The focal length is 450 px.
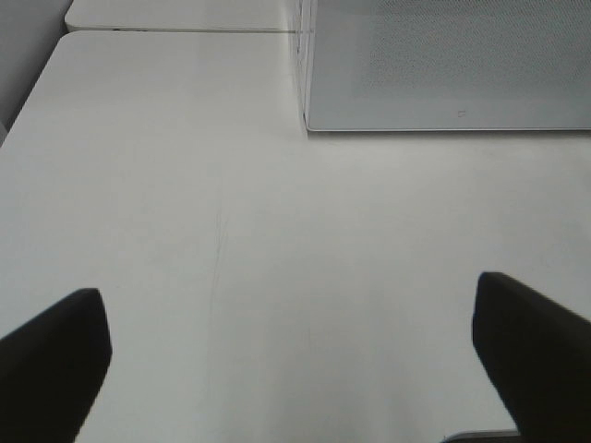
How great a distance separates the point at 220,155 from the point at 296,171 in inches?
3.49

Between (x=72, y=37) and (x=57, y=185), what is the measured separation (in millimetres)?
297

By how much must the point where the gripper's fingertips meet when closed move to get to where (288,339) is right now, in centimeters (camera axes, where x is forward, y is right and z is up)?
(25.0, -0.4, -8.0)

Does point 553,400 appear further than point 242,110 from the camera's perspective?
No

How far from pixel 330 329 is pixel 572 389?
0.303 metres

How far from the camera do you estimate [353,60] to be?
454mm

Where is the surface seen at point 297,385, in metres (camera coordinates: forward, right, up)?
(0.348, 0.003, -0.140)

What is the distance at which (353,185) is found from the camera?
19.08 inches

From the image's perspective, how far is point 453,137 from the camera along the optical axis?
1.763ft

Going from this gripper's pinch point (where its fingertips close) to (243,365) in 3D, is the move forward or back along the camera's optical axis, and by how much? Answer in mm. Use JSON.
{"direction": "forward", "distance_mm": 236}

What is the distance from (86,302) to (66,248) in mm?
354

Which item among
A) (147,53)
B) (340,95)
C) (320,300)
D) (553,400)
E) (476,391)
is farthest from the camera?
(147,53)

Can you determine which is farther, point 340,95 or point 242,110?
point 242,110

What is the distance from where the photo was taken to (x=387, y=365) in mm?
359

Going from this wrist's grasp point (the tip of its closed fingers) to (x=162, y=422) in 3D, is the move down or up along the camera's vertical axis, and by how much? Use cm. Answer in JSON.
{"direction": "down", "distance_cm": 12.6}

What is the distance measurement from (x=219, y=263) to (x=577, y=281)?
323mm

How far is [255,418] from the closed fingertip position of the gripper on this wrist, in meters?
0.246

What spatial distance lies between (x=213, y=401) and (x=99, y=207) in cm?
22.9

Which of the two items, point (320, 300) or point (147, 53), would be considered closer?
point (320, 300)

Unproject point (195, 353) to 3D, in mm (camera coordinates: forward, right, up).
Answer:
(362, -78, -121)

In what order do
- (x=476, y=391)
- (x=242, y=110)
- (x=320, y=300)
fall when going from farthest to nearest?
(x=242, y=110), (x=320, y=300), (x=476, y=391)

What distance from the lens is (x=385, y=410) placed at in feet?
1.108

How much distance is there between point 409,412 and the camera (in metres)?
0.337

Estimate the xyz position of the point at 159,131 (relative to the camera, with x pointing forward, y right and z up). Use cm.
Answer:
(53.4, -15.7, 8.2)

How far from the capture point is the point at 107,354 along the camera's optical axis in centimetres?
12.2

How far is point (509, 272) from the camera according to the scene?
0.418m

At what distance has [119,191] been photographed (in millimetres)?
472
